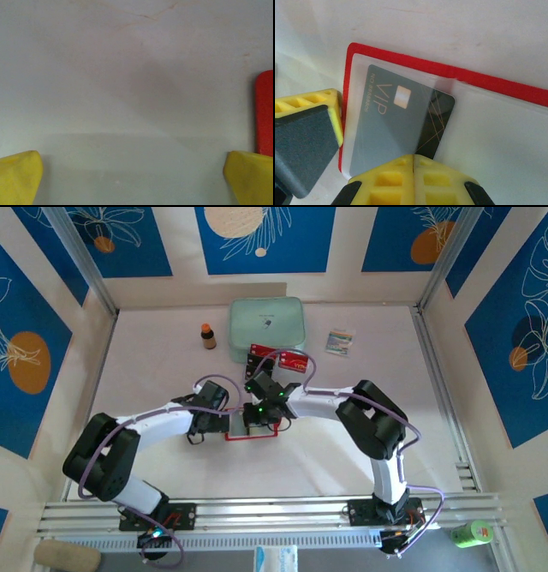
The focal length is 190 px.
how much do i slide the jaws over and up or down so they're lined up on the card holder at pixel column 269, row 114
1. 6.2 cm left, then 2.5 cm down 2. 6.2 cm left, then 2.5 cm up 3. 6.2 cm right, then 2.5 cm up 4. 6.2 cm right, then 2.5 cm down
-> 3.
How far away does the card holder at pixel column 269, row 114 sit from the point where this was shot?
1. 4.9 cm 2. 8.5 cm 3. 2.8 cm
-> 2.
